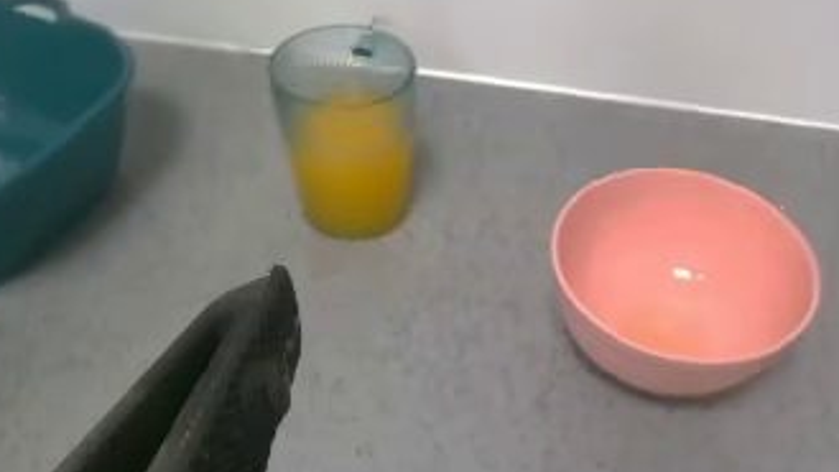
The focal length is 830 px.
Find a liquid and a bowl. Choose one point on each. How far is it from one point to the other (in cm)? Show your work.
Liquid: pixel (350, 136), depth ≈ 47.6 cm
Bowl: pixel (684, 266), depth ≈ 51.3 cm
Gap across the image ≈ 21.1 cm
Depth gap = 51.3 - 47.6 = 3.7 cm
Distance = √(gap across the image² + depth gap²) = √(21.1² + 3.7²) = 21.4 cm
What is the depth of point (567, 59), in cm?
64.2
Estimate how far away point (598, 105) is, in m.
0.654
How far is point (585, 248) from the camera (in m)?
0.488
